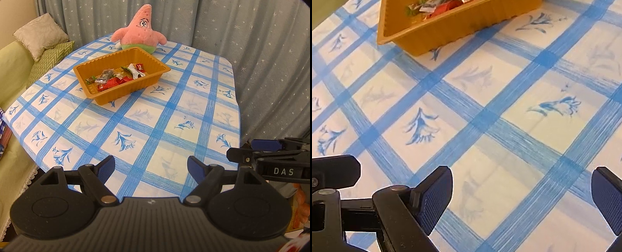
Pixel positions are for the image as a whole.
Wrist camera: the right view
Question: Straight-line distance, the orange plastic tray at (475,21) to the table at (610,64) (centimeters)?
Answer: Best guess: 20.4 cm.

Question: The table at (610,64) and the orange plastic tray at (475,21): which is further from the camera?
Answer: The orange plastic tray, by depth.

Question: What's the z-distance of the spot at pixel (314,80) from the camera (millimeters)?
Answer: It's 575 mm away.

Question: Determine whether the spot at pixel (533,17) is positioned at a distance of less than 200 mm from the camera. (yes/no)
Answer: no

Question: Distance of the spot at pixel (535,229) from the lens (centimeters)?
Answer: It's about 27.6 cm away.

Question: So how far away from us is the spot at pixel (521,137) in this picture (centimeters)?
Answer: I'd estimate 34.0 cm.

